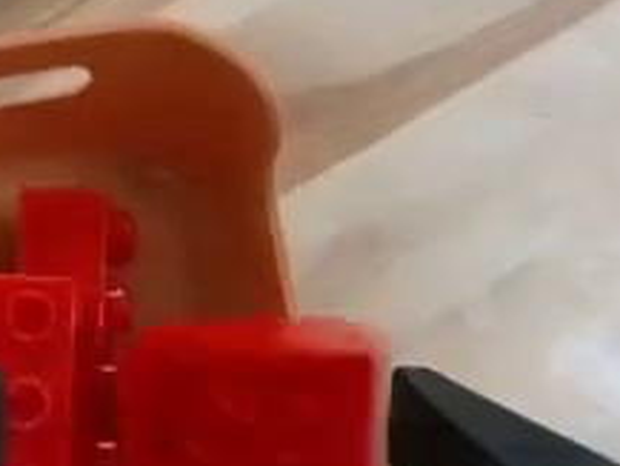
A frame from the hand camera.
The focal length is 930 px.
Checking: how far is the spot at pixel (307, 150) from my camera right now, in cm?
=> It's 23.7 cm away.
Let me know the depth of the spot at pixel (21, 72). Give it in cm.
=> It's about 18.1 cm away.
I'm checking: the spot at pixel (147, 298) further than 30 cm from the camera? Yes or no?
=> No
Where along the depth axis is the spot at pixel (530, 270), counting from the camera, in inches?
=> 9.4 in from the camera.
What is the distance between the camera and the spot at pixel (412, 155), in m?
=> 0.241 m or so.
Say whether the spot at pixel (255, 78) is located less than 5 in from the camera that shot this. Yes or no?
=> No
